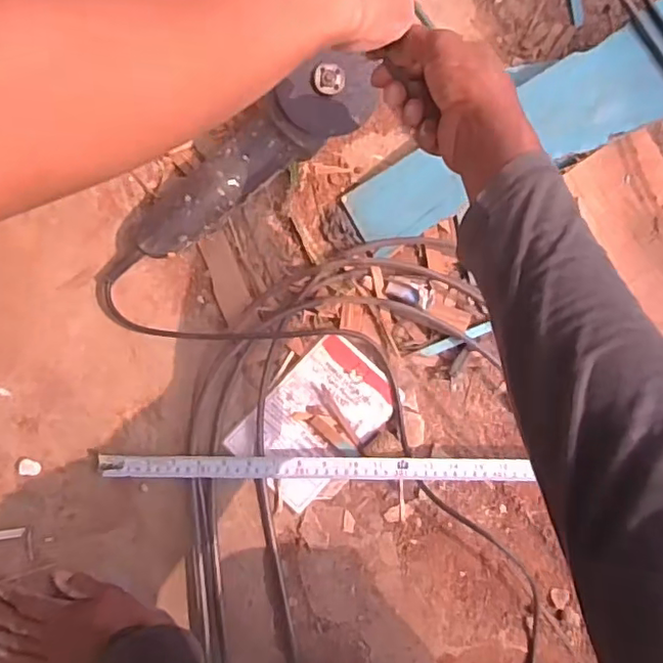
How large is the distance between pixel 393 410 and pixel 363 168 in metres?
0.270

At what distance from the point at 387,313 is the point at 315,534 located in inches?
9.64

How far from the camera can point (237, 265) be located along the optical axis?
0.657 metres

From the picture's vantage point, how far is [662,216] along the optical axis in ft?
2.079

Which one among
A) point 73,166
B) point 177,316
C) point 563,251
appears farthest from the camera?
point 177,316

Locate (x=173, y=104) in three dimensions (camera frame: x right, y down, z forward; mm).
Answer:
(-68, -98, 272)

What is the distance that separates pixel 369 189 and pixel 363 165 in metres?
0.036

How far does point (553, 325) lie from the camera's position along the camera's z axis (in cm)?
31.8

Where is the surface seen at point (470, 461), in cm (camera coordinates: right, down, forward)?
(14.1, 13.3, 58.2)

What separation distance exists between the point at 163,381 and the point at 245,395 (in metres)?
0.085

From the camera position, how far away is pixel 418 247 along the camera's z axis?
2.135 ft

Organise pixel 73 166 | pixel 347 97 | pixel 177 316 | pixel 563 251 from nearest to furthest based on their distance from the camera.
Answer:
1. pixel 73 166
2. pixel 563 251
3. pixel 347 97
4. pixel 177 316

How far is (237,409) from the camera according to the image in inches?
24.63

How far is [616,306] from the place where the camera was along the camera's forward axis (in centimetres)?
31.3

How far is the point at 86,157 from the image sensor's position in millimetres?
248

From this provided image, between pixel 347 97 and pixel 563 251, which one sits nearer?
pixel 563 251

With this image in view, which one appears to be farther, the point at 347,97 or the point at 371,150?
the point at 371,150

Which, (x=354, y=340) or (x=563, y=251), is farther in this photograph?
(x=354, y=340)

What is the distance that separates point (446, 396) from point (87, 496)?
39.0 cm

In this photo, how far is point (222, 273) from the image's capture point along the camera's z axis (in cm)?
65.7

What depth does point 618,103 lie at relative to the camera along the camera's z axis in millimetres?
581

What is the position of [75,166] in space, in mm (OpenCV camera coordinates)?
(-100, -64, 246)

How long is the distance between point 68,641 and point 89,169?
510mm
